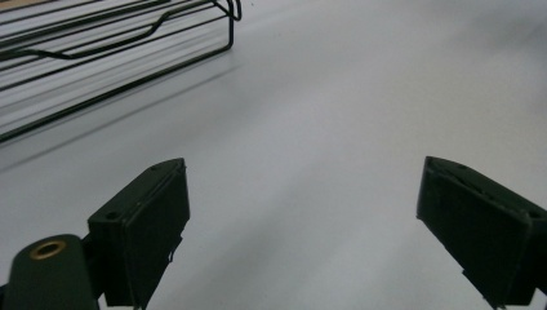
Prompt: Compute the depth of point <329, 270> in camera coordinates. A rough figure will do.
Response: about 15 centimeters

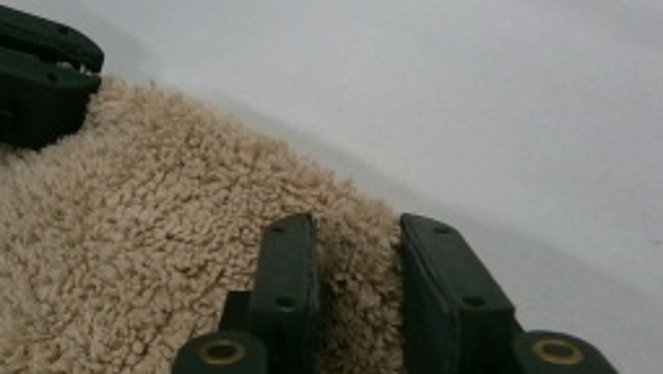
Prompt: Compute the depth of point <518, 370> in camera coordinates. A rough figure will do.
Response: about 7 centimeters

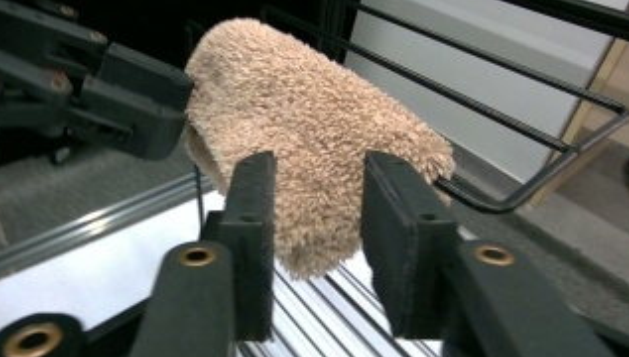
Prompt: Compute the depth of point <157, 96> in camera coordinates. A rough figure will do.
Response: about 18 centimeters

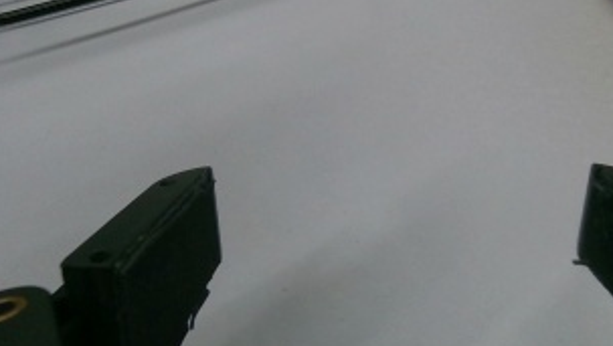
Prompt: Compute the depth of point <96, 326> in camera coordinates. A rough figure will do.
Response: about 7 centimeters

